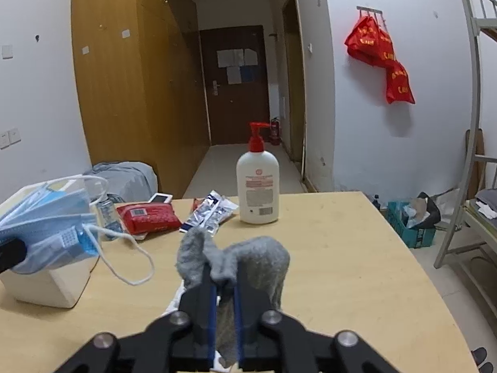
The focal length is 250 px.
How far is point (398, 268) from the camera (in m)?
0.327
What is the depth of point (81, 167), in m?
1.681
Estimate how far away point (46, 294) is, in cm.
30.0
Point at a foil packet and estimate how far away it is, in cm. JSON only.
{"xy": [208, 213], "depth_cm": 51.2}
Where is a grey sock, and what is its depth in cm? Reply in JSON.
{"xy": [255, 258], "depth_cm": 12.4}
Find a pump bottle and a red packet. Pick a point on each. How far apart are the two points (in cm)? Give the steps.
Pump bottle: pixel (257, 185), depth: about 45.6 cm
Red packet: pixel (151, 215), depth: about 47.7 cm
Gap across the image: about 21.6 cm
Depth gap = 47.7 - 45.6 = 2.1 cm
Distance = sqrt(gap across the image^2 + depth gap^2) = sqrt(21.6^2 + 2.1^2) = 21.7 cm
